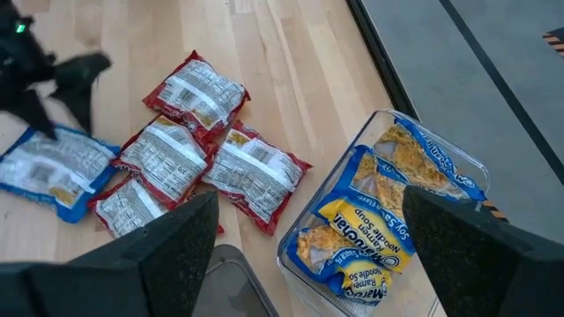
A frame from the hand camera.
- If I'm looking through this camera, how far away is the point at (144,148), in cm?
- Around 38.0 cm
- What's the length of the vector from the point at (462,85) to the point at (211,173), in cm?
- Around 178.0 cm
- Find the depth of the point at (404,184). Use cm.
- Around 32.4 cm
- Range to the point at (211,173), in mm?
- Around 380 mm
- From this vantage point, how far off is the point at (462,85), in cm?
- Around 166.1 cm
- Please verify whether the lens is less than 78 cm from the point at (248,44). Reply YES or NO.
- YES
